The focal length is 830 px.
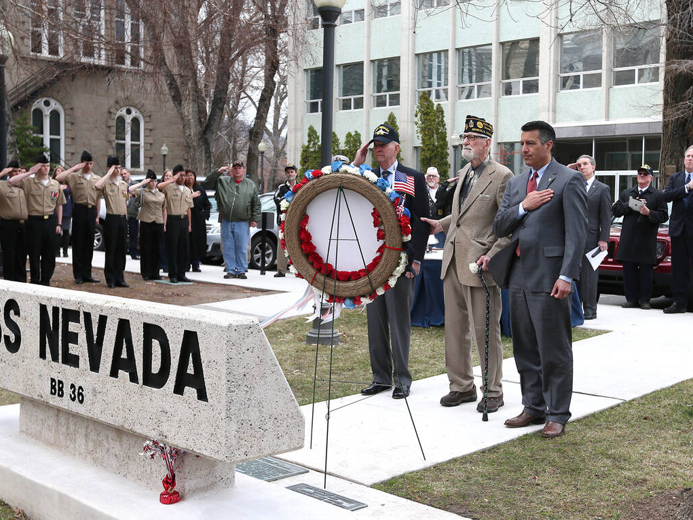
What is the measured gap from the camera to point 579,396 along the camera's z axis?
7.09m

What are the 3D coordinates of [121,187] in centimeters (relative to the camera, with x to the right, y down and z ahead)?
(-407, -132, 1496)

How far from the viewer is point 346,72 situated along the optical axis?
41.7 meters

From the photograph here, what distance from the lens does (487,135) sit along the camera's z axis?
672cm

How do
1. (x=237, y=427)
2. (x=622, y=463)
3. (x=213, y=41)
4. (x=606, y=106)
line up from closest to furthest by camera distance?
(x=237, y=427) < (x=622, y=463) < (x=213, y=41) < (x=606, y=106)

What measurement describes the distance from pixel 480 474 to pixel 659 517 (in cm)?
109

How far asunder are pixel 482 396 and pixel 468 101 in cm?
3107

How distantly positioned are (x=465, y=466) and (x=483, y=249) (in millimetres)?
1998

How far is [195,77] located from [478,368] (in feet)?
60.4

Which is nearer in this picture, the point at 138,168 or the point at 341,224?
the point at 341,224

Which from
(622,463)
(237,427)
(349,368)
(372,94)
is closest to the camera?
(237,427)

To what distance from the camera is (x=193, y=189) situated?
58.0 feet

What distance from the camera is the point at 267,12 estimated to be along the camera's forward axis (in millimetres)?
23747

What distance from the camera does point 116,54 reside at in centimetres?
2541

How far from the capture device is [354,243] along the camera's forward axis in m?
5.54

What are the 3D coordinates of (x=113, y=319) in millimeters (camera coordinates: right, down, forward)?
(-1253, 320, 4448)

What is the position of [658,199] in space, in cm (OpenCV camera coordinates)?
(464, -89, 1229)

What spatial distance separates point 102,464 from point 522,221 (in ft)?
11.0

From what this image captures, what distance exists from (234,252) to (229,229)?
1.56ft

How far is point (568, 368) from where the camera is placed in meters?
5.91

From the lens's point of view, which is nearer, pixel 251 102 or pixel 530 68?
pixel 530 68

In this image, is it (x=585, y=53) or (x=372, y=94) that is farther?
(x=372, y=94)

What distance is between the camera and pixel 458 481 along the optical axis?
4.95 meters
